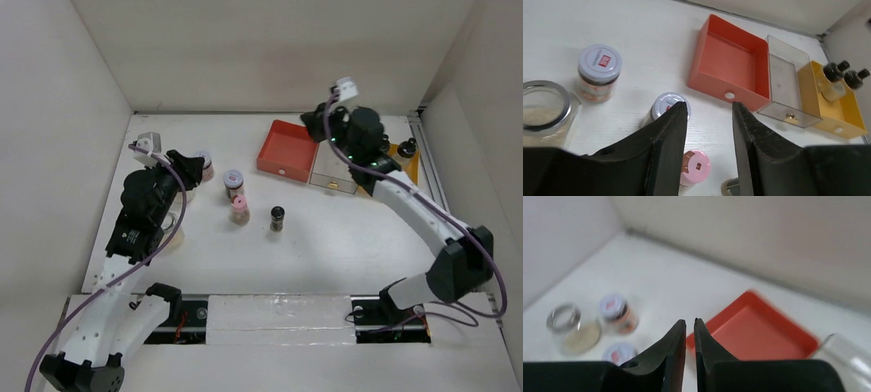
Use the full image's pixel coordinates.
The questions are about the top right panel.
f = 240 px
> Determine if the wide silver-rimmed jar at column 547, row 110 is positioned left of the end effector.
yes
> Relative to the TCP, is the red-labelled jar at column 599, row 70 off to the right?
no
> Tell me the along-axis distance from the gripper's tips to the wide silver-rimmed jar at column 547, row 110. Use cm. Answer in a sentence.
Projected onto the approach axis, the distance from the fingertips to the wide silver-rimmed jar at column 547, row 110 comes to 11.3 centimeters.
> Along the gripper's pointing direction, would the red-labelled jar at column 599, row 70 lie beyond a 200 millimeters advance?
no
